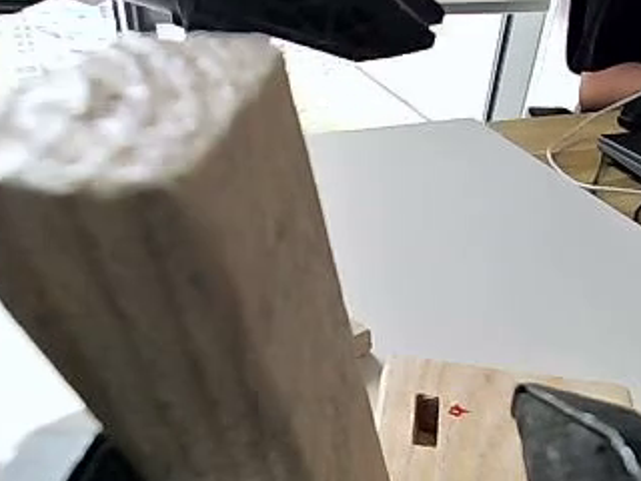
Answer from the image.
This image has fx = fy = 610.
The leg located at (x=239, y=389) vs the surface at (x=593, y=117): is the first one farther from the camera? Answer yes or no. no
How far from the camera would you say the surface at (x=591, y=307) is, in cm? Leave out the unit. 44.1
Looking at this photo, is the surface at (x=35, y=321) farther from the camera than the surface at (x=581, y=409)? Answer yes or no. no
camera to the surface at (x=557, y=345) distance pls
In cm, please. Leave out the unit. 40.2
Report the point-to-point distance between the surface at (x=591, y=307) and the leg located at (x=239, y=389). In cm, please. Leave out the unit. 43.9
i need the depth for the surface at (x=487, y=301)
In cm, please. Leave out the unit. 44.7
